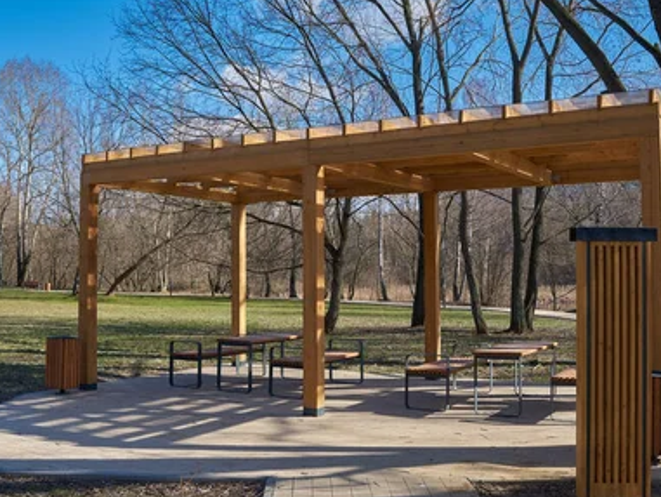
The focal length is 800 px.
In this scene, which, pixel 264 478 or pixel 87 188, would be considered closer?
pixel 264 478

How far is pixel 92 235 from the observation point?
9731 millimetres

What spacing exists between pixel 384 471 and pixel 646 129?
3.52m

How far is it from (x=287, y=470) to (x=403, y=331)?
15124mm

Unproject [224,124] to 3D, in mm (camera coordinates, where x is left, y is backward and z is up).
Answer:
(2495, -18607, 2919)

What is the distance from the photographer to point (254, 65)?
19080 millimetres

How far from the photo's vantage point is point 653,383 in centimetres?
618

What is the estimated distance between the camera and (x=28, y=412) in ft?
26.8

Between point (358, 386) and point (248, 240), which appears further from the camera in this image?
point (248, 240)

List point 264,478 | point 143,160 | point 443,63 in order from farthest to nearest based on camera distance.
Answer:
1. point 443,63
2. point 143,160
3. point 264,478

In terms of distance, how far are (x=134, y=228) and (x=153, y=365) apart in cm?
3380

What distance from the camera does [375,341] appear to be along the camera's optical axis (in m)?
17.5

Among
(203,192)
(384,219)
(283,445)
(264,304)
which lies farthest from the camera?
(384,219)

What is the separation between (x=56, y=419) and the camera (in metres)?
7.81

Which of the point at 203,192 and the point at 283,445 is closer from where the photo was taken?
the point at 283,445

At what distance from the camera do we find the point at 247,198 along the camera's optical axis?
40.2 ft

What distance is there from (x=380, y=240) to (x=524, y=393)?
113ft

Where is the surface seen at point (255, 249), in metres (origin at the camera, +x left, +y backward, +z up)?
(3.94, -41.74, -0.05)

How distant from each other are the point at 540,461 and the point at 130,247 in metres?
43.8

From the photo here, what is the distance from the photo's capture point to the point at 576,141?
7057 mm

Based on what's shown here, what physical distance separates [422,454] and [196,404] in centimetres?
337

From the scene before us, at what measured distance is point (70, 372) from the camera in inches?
372

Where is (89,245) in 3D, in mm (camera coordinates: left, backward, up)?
(2999, -9720, 33)
